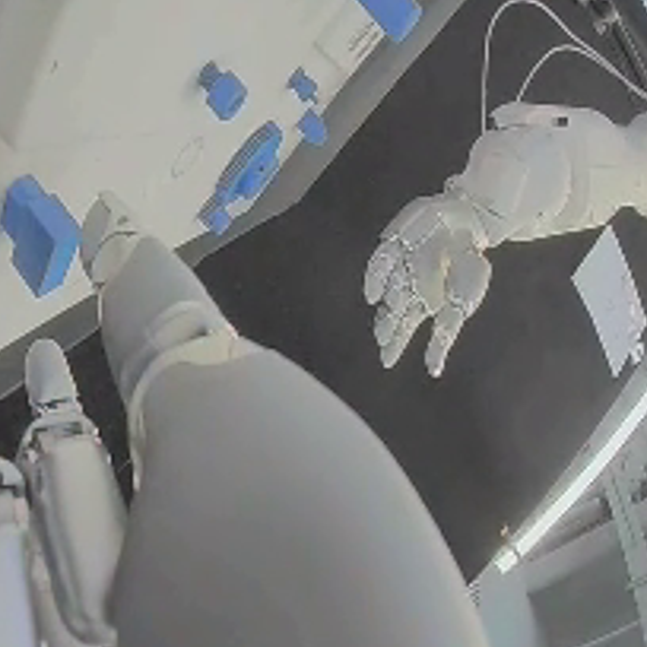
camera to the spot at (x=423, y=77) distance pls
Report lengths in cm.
It's about 82 cm away.
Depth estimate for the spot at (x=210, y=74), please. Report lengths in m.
It's about 0.13 m away.
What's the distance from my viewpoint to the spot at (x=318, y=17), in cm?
Roughly 21 cm from the viewpoint.
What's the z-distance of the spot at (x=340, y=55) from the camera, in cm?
That's 30 cm.
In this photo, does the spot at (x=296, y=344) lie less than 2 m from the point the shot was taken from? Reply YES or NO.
YES
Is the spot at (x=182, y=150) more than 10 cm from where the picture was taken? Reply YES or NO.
YES
